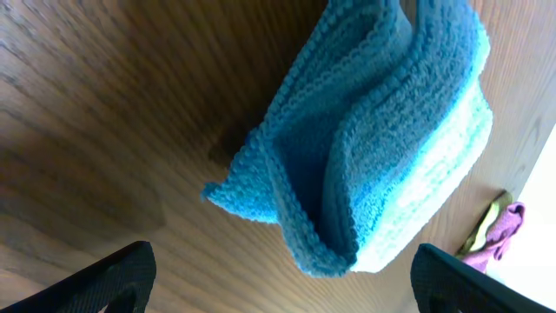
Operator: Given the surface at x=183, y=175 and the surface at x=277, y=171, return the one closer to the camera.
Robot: the surface at x=277, y=171
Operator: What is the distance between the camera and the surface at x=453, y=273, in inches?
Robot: 2.9 inches
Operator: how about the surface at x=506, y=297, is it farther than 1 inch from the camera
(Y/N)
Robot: Y
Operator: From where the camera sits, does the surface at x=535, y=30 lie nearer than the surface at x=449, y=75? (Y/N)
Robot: N
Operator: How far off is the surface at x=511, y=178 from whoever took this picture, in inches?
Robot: 19.1 inches
